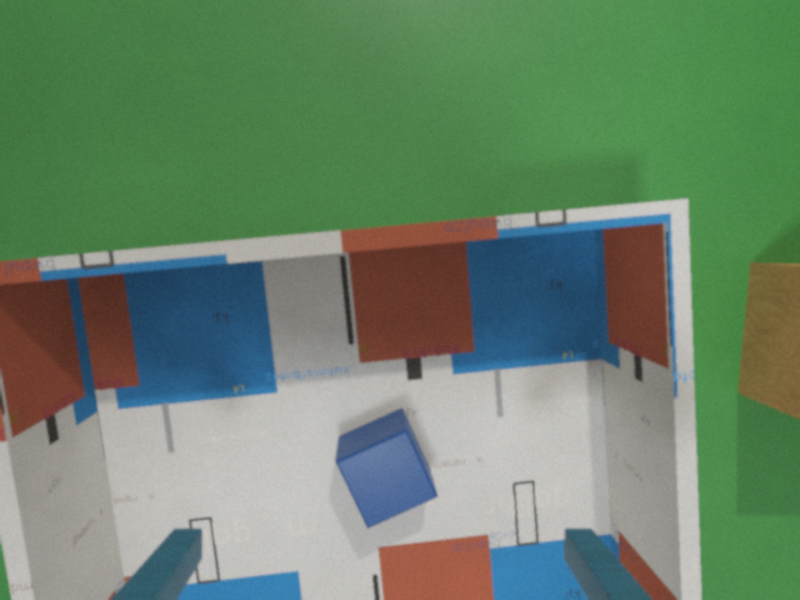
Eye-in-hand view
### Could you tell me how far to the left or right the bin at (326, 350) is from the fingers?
Left: 24 mm

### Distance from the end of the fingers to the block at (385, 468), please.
56 mm

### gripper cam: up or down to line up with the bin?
Up

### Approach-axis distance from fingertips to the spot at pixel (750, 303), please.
90 mm

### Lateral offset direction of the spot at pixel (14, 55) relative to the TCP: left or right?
Left

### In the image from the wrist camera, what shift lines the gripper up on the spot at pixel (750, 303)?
Right: 158 mm, up: 61 mm

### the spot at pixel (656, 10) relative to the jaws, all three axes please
Right: 112 mm, up: 182 mm, forward: 86 mm

